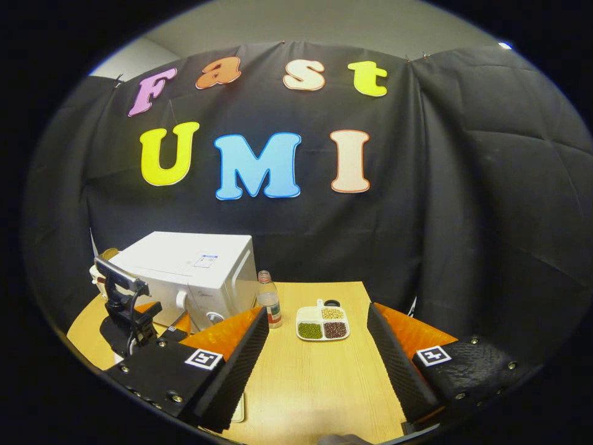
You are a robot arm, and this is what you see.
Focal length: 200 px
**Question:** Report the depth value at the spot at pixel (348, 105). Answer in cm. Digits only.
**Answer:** 69.1

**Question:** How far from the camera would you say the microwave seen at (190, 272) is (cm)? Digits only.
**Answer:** 39.2

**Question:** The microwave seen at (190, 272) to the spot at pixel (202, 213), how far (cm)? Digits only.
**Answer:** 44.9

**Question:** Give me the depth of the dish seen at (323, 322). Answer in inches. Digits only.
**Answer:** 20.0

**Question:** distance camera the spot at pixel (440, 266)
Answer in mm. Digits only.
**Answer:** 601

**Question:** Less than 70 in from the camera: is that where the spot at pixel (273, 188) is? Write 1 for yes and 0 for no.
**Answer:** 1

